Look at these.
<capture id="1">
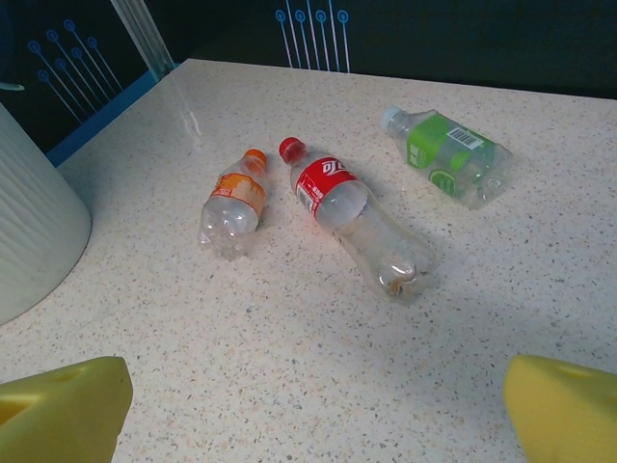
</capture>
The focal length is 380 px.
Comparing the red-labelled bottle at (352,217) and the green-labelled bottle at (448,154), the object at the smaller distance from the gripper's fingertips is the red-labelled bottle.
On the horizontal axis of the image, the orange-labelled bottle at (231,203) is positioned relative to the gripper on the left.
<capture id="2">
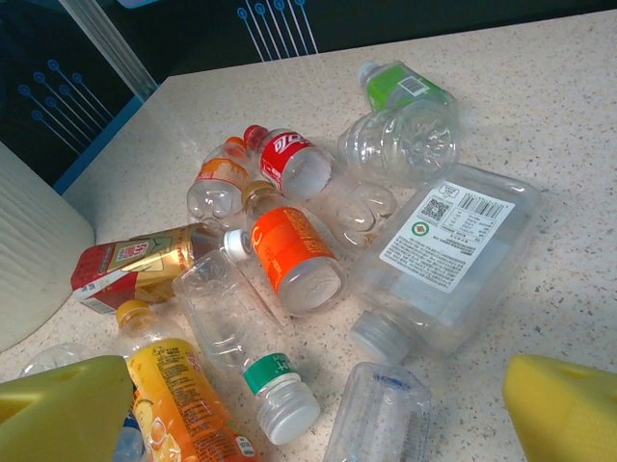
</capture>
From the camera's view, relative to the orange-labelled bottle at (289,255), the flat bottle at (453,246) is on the right.
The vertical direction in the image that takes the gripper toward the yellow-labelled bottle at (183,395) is down.
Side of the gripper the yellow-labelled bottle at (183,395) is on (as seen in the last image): left
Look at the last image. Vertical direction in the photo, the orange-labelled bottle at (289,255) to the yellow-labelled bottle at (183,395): down.
